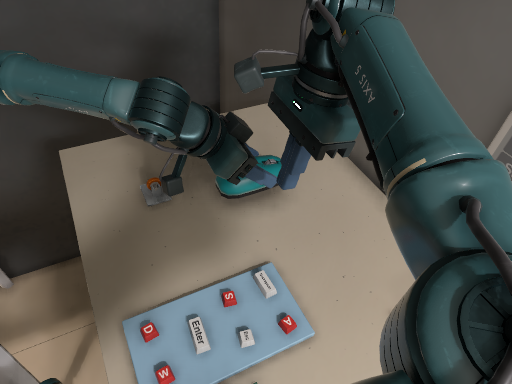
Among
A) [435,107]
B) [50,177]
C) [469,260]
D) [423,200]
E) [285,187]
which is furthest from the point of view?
[50,177]

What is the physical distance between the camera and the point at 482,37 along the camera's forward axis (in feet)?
1.403

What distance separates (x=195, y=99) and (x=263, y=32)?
42.9 centimetres

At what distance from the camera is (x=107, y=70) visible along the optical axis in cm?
105.2

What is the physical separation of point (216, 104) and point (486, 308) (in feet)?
3.982

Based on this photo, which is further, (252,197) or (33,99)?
(252,197)

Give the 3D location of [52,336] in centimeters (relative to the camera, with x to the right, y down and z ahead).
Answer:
(-68.2, 48.4, 126.2)

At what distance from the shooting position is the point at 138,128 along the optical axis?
1.448 feet

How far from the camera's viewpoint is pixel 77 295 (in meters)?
1.370

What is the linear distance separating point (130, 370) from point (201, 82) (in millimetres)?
961

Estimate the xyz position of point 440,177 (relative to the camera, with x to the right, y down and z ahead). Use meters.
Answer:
(0.103, -0.008, 0.210)

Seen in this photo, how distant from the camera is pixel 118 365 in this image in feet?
1.420

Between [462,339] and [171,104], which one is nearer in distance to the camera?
[462,339]

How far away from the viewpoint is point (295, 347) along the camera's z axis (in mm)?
459

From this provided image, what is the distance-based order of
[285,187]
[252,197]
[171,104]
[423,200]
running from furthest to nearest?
[252,197] → [285,187] → [171,104] → [423,200]

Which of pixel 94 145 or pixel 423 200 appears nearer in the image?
pixel 423 200

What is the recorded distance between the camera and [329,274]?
1.752 feet

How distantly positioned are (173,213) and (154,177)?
6.6 centimetres

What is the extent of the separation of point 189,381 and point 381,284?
28.4 centimetres

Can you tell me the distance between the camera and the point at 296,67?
14.74 inches

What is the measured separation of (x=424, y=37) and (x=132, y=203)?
1.603 feet

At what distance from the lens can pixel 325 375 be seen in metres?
0.438

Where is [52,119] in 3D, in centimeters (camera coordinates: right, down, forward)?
(-58.1, -20.7, 107.4)
